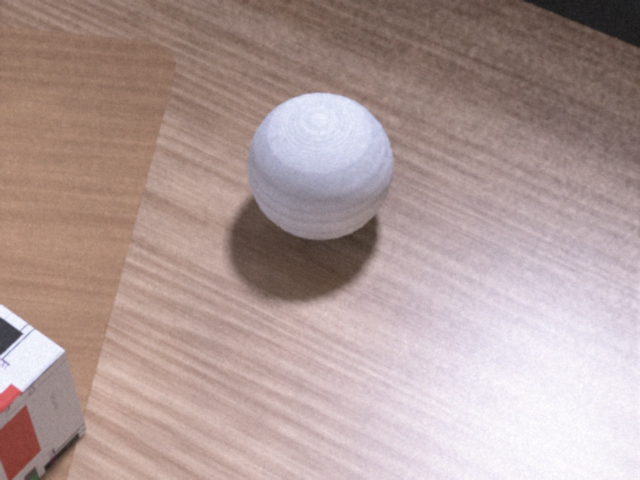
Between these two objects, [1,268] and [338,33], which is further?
[338,33]

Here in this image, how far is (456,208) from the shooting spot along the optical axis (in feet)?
2.207

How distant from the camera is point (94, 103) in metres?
0.709

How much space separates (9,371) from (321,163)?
0.140 meters

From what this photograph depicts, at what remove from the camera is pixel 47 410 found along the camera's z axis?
583 millimetres

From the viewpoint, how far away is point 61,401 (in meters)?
0.588

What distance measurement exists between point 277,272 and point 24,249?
101mm

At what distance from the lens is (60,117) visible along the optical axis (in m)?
0.705

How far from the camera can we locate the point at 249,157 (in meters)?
0.643

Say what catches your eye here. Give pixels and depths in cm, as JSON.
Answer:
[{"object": "ball", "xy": [320, 166], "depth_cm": 62.2}]

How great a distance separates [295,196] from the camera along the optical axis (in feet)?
2.057

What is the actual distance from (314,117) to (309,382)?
0.099 m

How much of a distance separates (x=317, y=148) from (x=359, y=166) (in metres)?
0.017

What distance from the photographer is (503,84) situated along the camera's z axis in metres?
0.710

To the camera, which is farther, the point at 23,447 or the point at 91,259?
the point at 91,259

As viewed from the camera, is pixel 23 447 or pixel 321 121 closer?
pixel 23 447

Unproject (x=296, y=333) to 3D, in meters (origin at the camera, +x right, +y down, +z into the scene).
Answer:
(-0.009, 0.036, 0.640)

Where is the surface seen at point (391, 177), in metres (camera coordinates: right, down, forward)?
(0.027, -0.024, 0.646)
